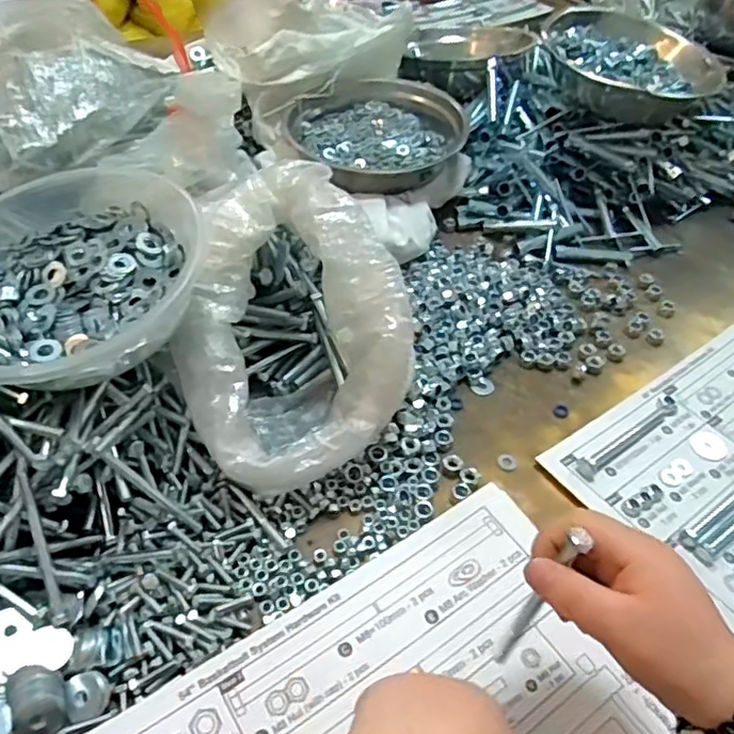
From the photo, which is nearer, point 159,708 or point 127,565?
point 159,708

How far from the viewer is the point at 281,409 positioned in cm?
54.6

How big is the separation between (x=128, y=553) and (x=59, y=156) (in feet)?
1.37

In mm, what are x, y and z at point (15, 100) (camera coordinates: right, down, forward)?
(-338, -256, 616)

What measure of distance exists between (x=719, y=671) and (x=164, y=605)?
1.051ft

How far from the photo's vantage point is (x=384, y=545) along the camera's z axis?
1.535 ft

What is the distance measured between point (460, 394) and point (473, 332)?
77 millimetres

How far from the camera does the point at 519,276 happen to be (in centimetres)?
68.1

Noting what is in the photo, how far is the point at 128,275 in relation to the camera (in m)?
0.47

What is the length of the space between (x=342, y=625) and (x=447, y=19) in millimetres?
1330

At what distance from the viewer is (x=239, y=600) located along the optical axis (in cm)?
43.3

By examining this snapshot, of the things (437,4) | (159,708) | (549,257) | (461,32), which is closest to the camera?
(159,708)

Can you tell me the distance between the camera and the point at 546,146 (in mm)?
796

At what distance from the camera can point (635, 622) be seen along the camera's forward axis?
28.7 centimetres

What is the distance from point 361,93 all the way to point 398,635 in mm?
675

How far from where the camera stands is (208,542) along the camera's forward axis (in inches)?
17.80

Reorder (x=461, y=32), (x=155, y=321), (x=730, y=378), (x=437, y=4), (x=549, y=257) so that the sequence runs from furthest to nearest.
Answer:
(x=437, y=4) → (x=461, y=32) → (x=549, y=257) → (x=730, y=378) → (x=155, y=321)

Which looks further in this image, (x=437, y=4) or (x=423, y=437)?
(x=437, y=4)

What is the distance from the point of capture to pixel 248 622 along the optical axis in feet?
1.39

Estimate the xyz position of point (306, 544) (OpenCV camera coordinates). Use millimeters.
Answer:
(-44, 130, 468)

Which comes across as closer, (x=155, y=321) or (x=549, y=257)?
(x=155, y=321)

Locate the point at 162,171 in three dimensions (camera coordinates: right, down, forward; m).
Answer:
(-0.182, -0.174, 0.569)

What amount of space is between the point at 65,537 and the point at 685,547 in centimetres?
44.9
